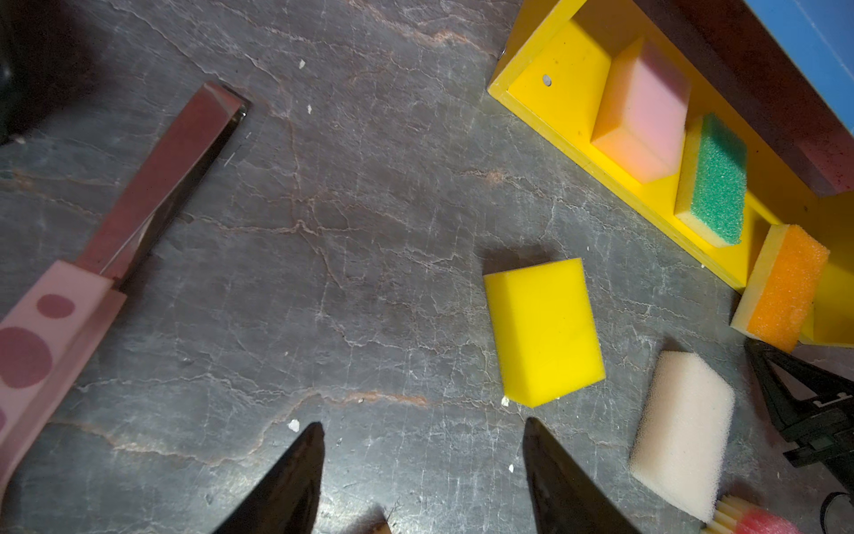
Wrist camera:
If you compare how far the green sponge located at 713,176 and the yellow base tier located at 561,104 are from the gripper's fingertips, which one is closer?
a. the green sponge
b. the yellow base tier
b.
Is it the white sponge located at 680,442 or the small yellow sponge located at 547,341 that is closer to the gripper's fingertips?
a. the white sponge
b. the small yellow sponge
b.
